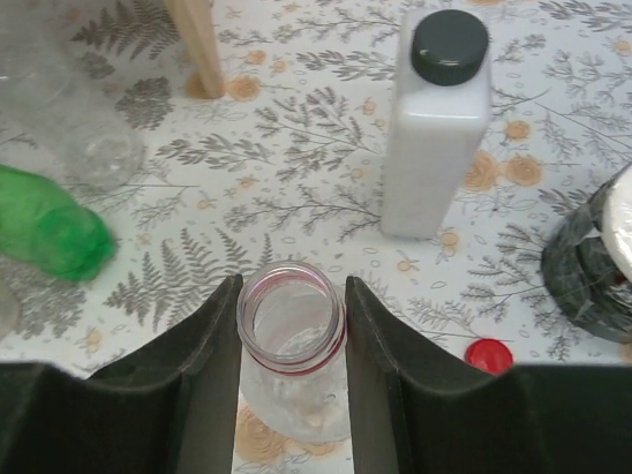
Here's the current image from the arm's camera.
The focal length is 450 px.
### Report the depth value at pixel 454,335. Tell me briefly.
Somewhere near 33.8 cm.

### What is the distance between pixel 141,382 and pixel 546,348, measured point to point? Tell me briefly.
It's about 33.2 cm.

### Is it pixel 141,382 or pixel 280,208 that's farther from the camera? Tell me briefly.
It's pixel 280,208.

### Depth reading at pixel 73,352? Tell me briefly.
It's about 35.5 cm away.

